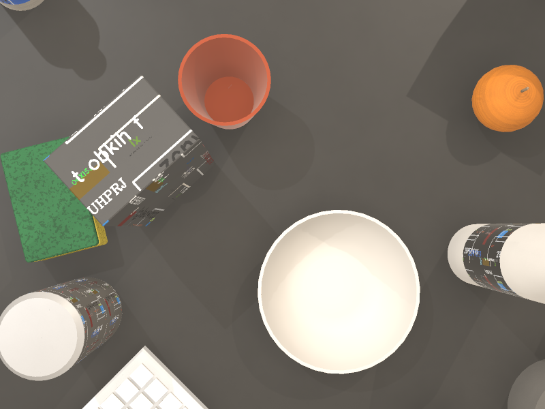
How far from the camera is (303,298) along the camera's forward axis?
525 mm

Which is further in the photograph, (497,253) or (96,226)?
(96,226)

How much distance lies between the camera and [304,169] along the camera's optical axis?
21.02 inches

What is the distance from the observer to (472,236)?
1.602ft

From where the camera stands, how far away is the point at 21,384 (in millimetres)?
518

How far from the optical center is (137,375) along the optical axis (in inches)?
19.86

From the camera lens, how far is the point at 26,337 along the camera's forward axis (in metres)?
0.400

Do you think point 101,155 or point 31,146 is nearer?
point 101,155

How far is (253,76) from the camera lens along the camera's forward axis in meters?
0.500

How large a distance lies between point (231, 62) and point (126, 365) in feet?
0.983

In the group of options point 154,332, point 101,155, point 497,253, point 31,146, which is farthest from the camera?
point 154,332

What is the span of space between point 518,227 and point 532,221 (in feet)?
0.435

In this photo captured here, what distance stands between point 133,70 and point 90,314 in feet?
0.796

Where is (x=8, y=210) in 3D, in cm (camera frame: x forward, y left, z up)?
(52.4, 25.6, -0.6)

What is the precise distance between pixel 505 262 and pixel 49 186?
39.2cm

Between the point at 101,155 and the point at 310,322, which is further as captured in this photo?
the point at 310,322

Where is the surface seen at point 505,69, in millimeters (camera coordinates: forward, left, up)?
(495, -213, 123)

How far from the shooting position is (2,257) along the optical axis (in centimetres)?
52.2

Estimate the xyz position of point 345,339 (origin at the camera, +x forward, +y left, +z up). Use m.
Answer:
(0.516, -0.070, -0.129)

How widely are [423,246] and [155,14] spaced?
0.350 meters

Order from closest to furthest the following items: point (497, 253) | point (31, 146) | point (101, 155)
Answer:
1. point (101, 155)
2. point (497, 253)
3. point (31, 146)

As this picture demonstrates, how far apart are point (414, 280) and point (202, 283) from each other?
0.200 meters

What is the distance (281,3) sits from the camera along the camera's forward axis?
54.0cm
